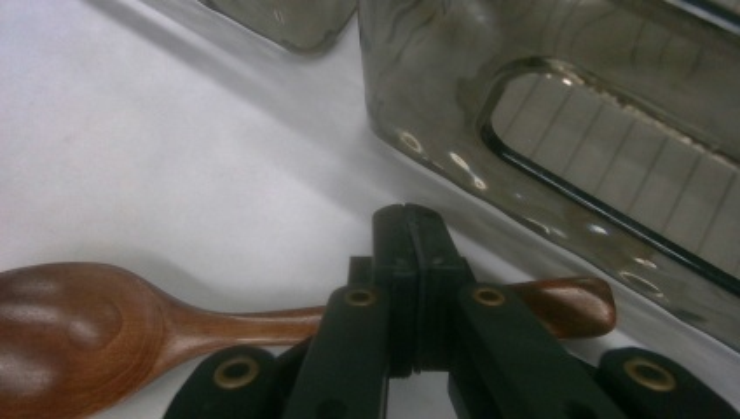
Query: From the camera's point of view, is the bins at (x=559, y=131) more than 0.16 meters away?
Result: No
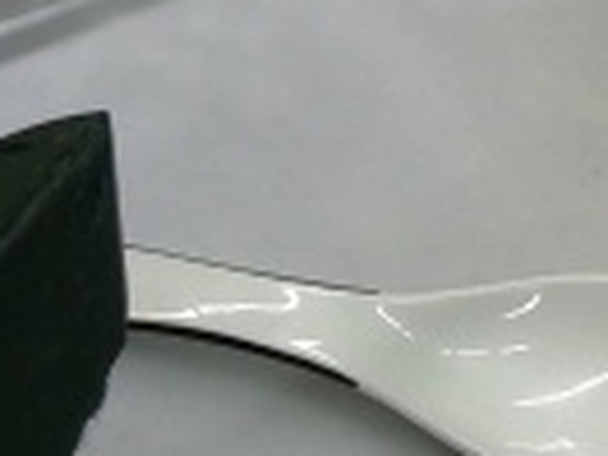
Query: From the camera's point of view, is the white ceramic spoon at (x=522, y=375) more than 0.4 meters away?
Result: No
